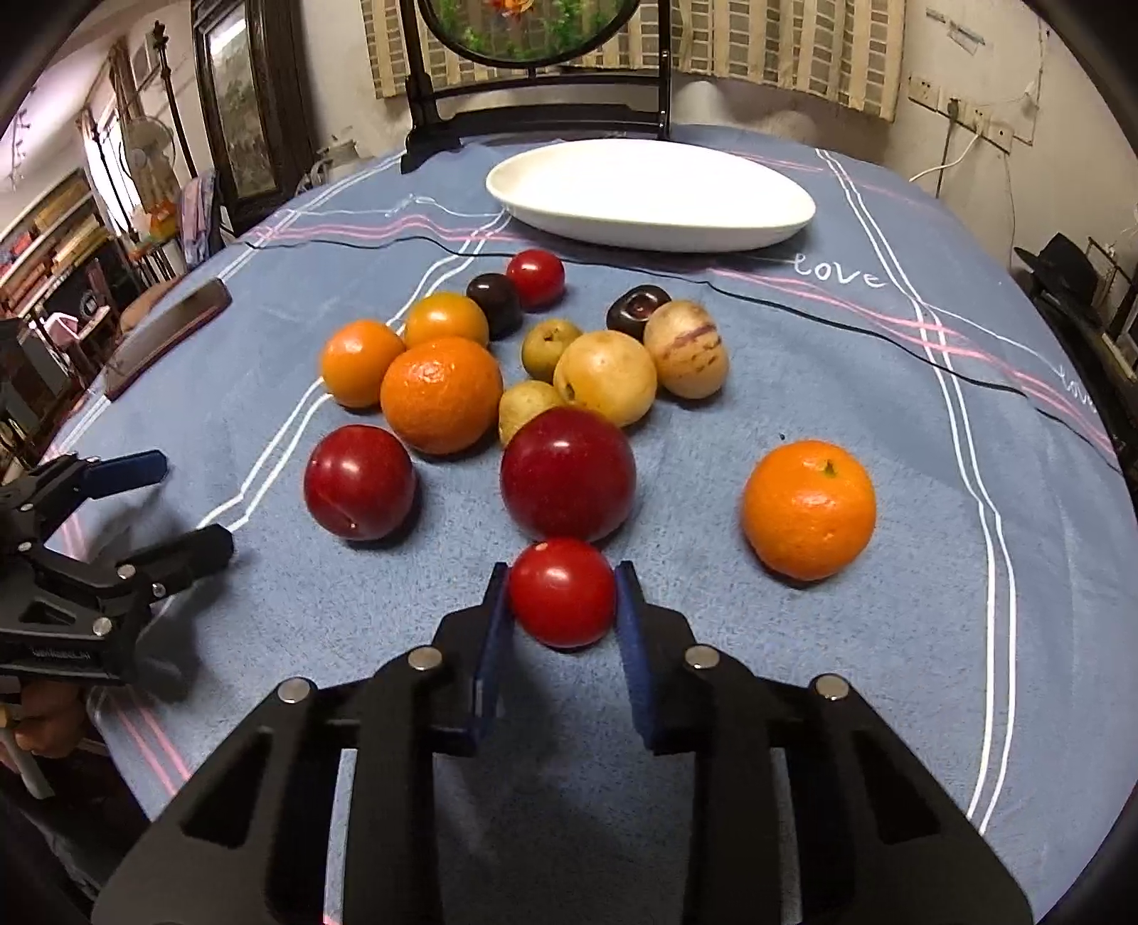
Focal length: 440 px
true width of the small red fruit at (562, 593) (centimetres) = 2.7
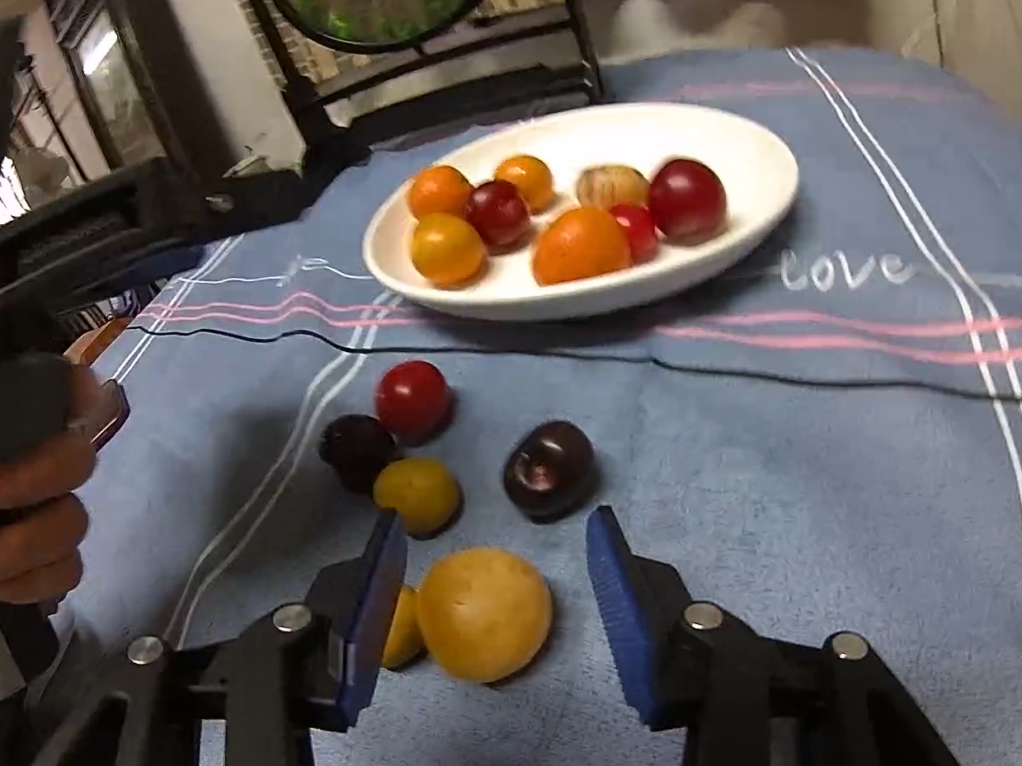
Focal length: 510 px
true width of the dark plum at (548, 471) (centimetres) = 3.0
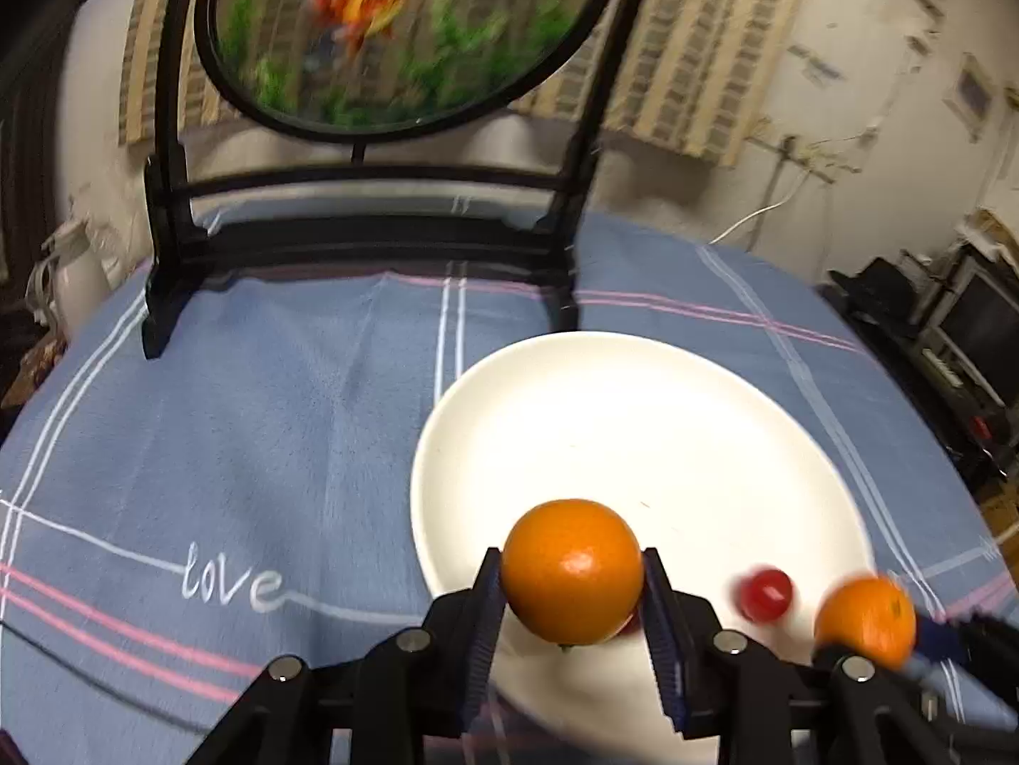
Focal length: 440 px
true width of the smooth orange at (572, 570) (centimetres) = 3.5
